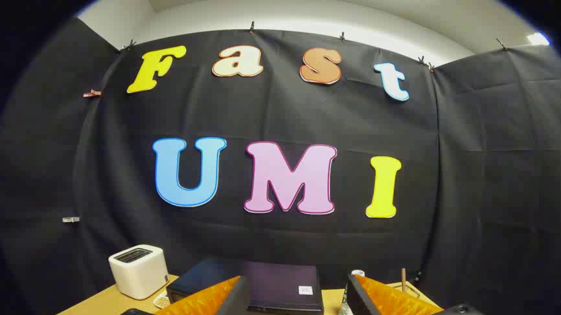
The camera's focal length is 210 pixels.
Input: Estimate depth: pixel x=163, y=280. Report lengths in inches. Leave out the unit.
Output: 21.2
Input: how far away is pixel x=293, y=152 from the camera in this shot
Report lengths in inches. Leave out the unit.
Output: 33.2
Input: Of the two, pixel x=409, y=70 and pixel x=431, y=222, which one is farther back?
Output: pixel x=409, y=70
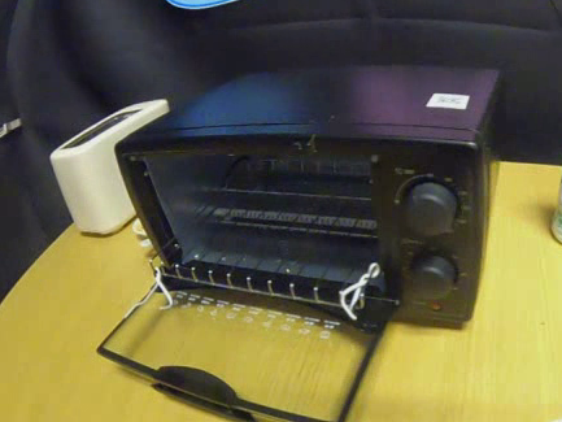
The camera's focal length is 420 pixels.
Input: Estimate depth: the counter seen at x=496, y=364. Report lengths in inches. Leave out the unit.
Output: 11.1
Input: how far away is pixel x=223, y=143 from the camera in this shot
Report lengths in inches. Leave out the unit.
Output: 13.0
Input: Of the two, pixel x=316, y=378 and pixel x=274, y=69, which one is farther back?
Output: pixel x=274, y=69
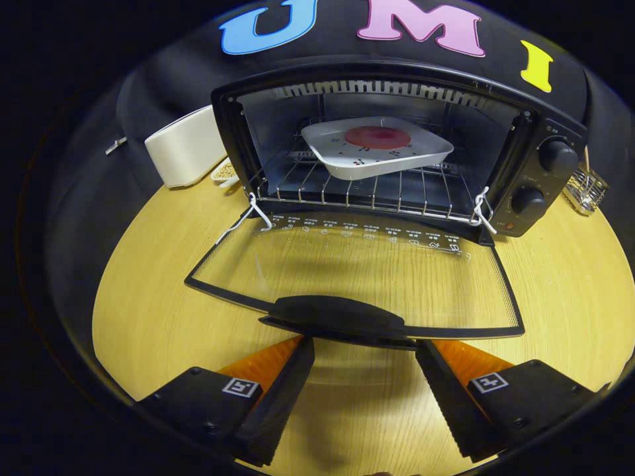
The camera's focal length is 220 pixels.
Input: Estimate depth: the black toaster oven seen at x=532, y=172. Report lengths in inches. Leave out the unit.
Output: 4.2
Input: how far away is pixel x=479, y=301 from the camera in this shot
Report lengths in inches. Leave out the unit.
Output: 6.1
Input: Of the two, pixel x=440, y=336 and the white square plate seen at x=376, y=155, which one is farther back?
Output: white square plate seen at x=376, y=155
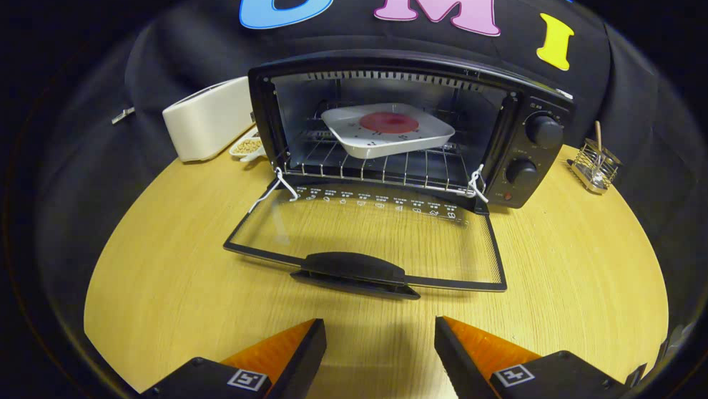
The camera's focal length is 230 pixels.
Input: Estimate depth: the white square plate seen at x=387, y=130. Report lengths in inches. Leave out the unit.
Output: 10.5
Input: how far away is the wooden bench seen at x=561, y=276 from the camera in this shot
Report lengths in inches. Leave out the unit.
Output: 7.1
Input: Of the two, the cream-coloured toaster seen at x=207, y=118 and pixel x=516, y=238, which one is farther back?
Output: cream-coloured toaster seen at x=207, y=118
